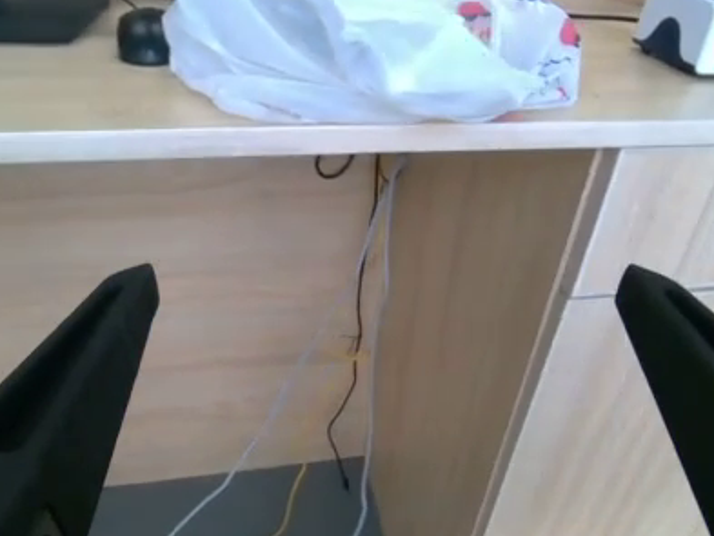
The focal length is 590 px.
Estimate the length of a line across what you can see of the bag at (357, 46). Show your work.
Real size ≈ 29.4 cm
Edges: (171, 46), (578, 46)
Apparent size = 578 - 171 = 407 px
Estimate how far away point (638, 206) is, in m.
0.445
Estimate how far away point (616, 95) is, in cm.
43.3
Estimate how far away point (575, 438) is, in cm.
60.0
